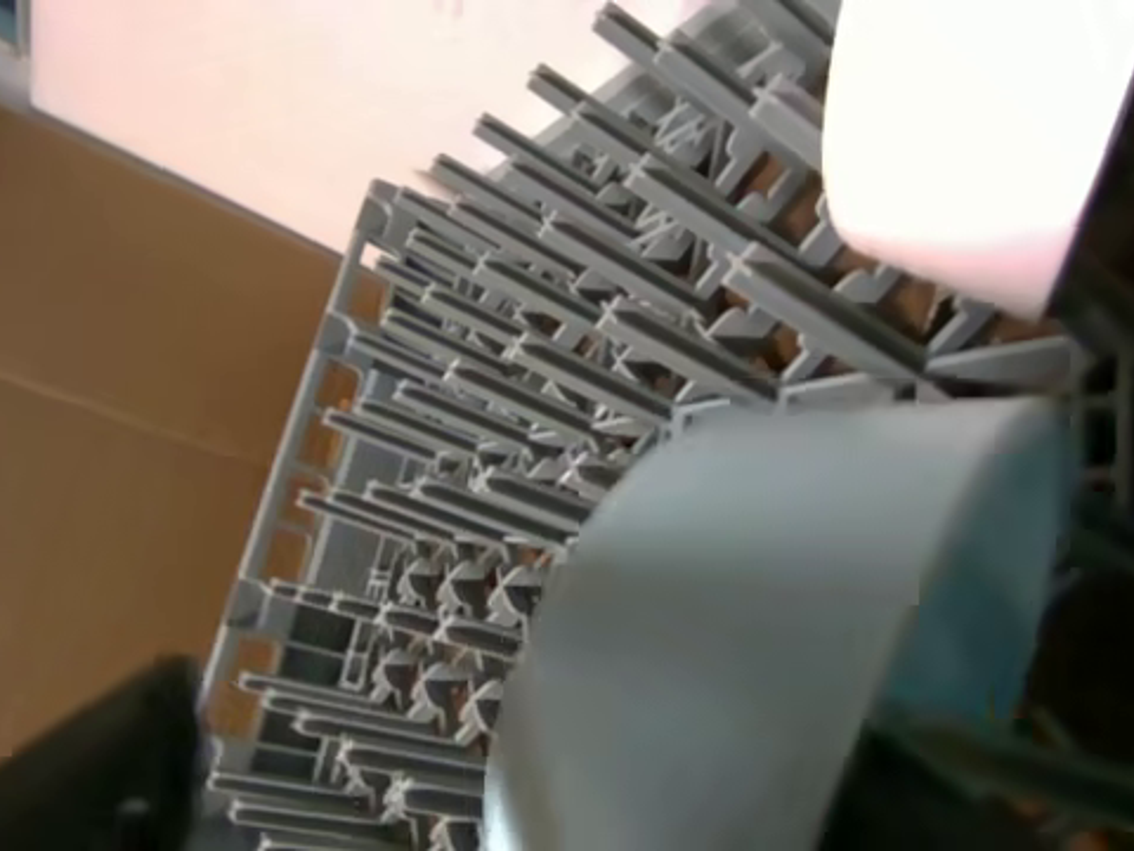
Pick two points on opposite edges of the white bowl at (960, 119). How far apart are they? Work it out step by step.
Physical size ≈ 5.2 cm
Opposite edges: (831, 66), (1105, 162)
Apparent size = √((1105 - 831)² + (162 - 66)²) = 290 px
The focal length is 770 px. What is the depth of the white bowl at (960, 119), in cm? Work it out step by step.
Depth = focal length · physical size / apparent size = 770 · 5.2 / 290 = 13.8 cm
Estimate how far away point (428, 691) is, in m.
0.393
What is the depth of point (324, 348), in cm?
52.8
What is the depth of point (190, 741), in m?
0.093
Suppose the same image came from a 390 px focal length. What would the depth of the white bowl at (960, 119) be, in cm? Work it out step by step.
Depth = focal length · physical size / apparent size = 390 · 5.2 / 290 = 7.0 cm
